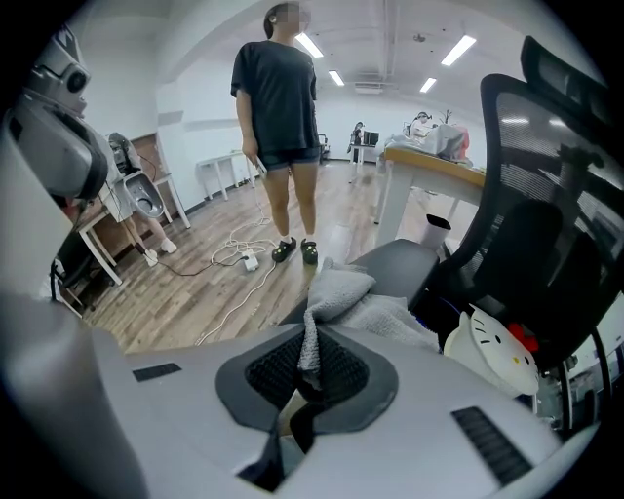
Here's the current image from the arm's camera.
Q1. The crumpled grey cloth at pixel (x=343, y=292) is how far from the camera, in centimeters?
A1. 12.0 centimeters

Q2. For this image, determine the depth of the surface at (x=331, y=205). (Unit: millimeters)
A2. 1909 millimeters

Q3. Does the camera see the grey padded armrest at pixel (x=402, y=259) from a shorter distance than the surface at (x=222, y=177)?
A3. yep

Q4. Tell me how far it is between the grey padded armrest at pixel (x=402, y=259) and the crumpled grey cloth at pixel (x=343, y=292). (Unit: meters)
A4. 0.109 meters

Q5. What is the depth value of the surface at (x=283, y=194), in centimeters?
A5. 85.4 centimeters

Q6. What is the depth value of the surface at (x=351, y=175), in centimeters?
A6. 332.2 centimeters

